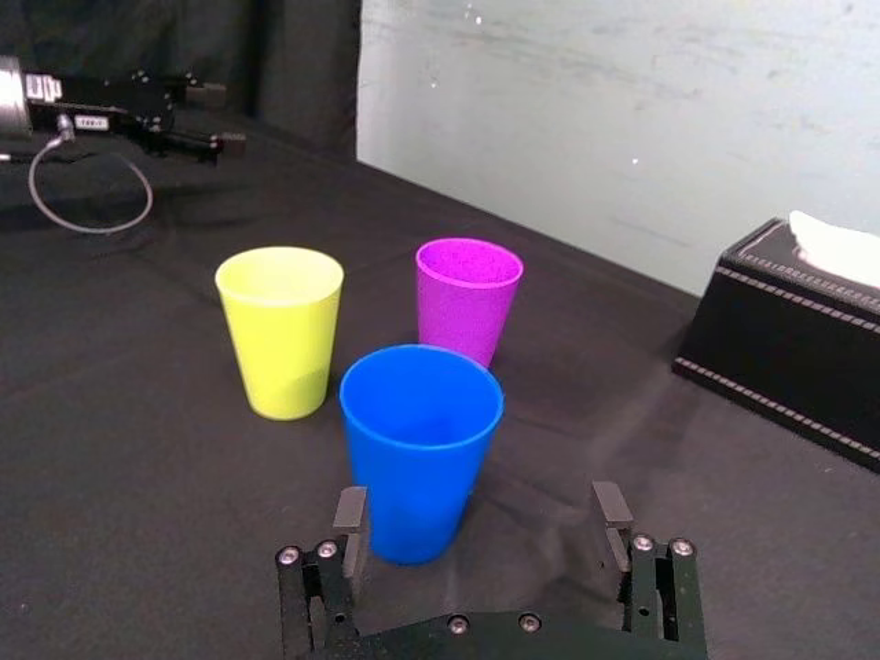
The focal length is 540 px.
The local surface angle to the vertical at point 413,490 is 9 degrees.
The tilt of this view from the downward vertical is 58 degrees.
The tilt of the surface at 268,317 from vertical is 10 degrees.
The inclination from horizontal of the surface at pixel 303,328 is 80 degrees.
